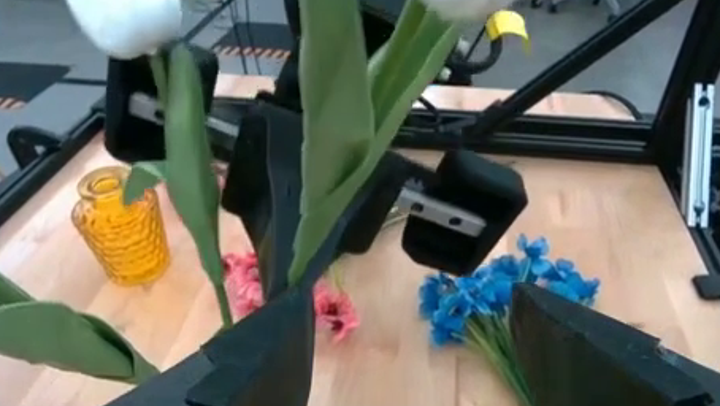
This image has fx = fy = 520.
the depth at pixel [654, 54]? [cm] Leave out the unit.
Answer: 300.8
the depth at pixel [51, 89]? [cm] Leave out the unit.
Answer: 301.1
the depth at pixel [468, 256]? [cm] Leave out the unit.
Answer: 25.6
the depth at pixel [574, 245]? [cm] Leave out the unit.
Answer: 51.8
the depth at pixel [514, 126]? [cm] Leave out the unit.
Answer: 67.1
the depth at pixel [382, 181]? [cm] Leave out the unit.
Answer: 21.6
